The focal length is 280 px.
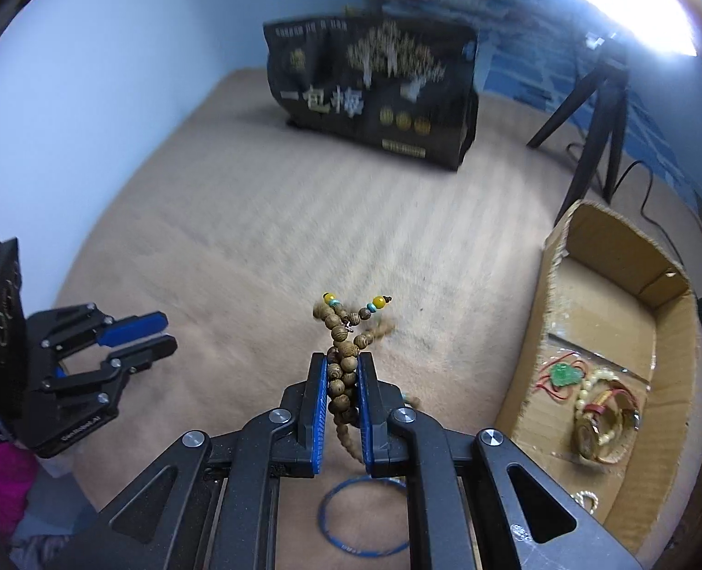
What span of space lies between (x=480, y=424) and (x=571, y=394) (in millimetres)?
78

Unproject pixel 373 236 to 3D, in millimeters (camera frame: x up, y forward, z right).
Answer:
(41, 235, 19)

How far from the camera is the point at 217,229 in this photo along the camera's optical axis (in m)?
0.263

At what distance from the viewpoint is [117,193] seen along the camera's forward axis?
343 mm

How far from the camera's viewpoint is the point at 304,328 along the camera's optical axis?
20.7cm

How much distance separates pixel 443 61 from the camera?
184 mm

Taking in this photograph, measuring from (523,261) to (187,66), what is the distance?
612mm

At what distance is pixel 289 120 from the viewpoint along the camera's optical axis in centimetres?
33.8

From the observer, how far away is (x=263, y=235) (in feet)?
0.822

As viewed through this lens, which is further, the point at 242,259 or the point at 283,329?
the point at 242,259

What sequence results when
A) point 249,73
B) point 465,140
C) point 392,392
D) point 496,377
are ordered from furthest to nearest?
point 249,73
point 465,140
point 496,377
point 392,392

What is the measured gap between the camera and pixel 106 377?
0.363 feet

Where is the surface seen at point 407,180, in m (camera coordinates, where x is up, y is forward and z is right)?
(0.102, 0.260, 0.055)

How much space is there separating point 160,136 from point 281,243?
1.314 feet

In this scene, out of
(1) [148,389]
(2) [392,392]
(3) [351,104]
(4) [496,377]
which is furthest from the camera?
(3) [351,104]

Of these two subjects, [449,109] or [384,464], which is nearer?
[384,464]

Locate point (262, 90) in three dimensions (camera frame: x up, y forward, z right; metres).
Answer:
(0.347, 0.399, -0.154)

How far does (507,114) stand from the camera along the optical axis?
304 mm

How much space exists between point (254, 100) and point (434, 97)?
32.3 cm

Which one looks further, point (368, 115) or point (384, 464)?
point (368, 115)

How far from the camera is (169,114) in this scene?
1.232 ft

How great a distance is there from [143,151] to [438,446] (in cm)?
57.4

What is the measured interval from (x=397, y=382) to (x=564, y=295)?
153mm
